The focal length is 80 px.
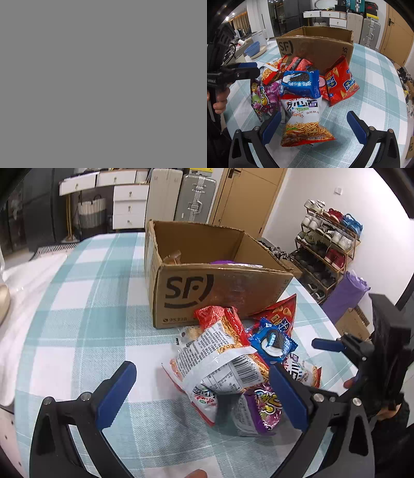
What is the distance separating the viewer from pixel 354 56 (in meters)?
0.316

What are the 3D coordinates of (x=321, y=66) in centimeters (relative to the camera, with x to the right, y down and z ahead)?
(1.9, -6.4, 21.3)

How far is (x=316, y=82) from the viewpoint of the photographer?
15.0 centimetres

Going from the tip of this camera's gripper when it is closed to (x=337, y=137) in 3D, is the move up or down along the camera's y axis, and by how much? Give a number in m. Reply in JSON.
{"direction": "down", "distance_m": 0.060}

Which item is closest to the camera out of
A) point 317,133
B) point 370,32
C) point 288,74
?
point 317,133

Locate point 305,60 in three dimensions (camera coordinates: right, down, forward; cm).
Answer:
(-2.3, -8.1, 20.7)

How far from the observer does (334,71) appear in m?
0.155

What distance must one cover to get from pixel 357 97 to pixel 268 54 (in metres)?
0.477

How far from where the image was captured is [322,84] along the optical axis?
182mm

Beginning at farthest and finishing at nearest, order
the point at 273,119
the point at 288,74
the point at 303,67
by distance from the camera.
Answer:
1. the point at 303,67
2. the point at 288,74
3. the point at 273,119

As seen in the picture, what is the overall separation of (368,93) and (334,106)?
11.7 cm

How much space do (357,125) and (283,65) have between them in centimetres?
18.9

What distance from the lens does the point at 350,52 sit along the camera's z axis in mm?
142

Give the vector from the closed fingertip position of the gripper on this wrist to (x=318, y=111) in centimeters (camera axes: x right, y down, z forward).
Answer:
(0.7, 0.0, 0.0)

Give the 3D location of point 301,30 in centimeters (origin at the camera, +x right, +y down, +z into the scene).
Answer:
(-5.8, -26.0, 27.6)

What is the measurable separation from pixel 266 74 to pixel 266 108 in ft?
0.230

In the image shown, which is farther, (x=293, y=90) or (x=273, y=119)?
(x=293, y=90)

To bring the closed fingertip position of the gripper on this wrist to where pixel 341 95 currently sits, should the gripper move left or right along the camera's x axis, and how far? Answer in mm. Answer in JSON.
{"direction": "right", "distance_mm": 58}

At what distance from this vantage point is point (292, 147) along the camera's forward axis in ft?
0.408

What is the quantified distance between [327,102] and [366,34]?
1845 mm

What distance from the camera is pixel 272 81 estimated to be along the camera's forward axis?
0.152m

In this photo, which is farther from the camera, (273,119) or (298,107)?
(298,107)

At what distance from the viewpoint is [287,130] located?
0.331 feet

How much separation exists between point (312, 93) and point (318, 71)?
0.063 meters

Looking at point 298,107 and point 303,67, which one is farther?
point 303,67

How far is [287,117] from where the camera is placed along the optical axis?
0.163 metres

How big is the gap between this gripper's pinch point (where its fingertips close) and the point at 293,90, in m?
0.053
